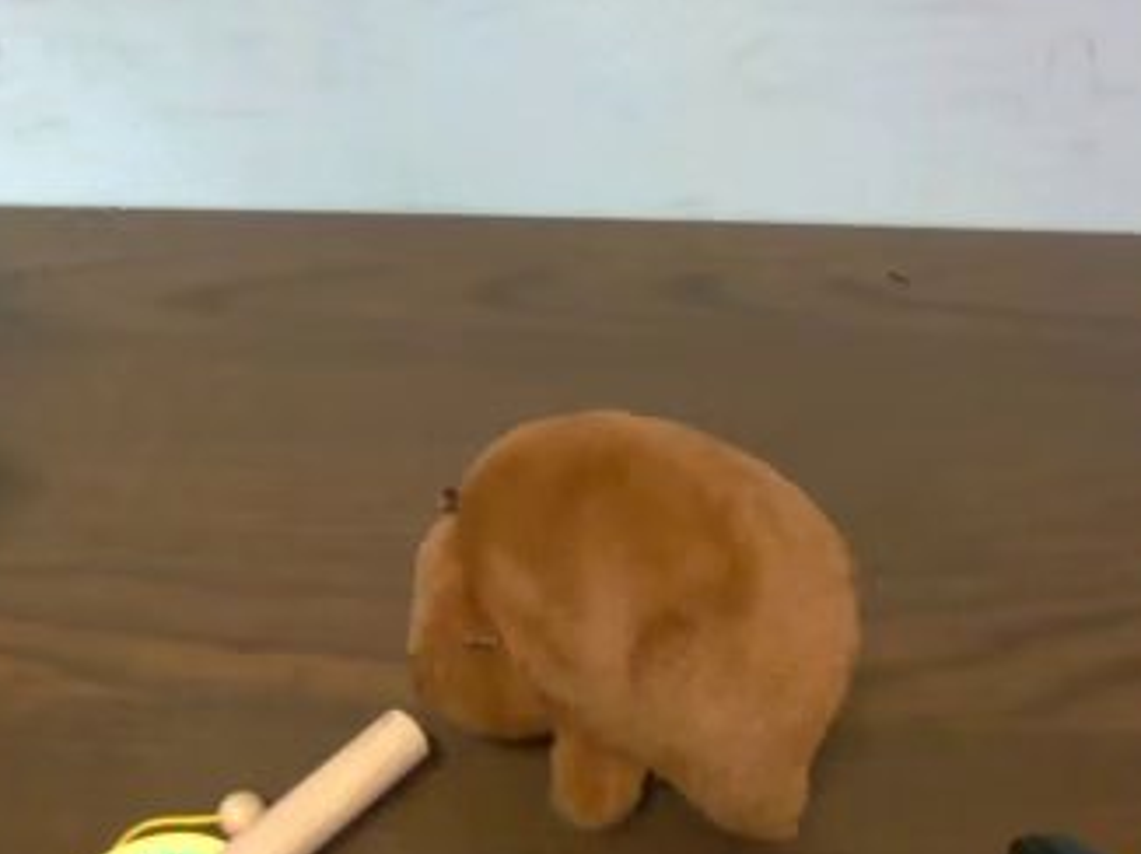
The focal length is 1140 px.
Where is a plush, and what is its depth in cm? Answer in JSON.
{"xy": [638, 600], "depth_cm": 24.5}
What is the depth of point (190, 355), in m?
0.47
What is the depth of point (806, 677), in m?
0.24
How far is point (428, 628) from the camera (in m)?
0.29
